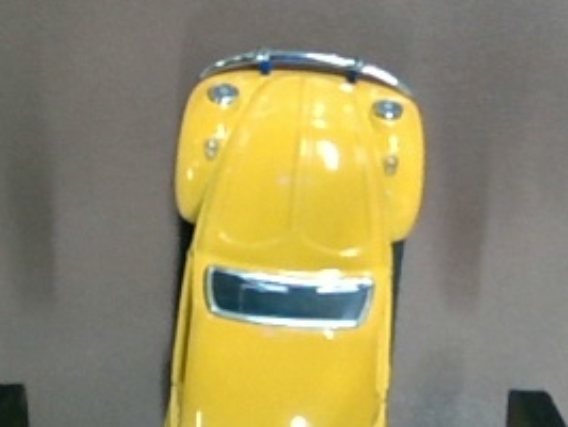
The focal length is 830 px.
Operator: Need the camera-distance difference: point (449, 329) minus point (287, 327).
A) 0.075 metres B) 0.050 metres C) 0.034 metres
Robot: C
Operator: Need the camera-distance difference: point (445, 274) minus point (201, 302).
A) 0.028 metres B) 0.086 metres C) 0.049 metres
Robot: A
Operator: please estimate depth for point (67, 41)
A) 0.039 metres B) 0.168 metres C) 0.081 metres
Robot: B
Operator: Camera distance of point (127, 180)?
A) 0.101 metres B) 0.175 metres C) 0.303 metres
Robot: B
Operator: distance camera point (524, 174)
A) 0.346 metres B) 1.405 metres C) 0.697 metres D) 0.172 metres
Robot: D
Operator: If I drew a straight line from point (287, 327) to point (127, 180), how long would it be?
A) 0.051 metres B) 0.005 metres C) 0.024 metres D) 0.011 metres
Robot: A
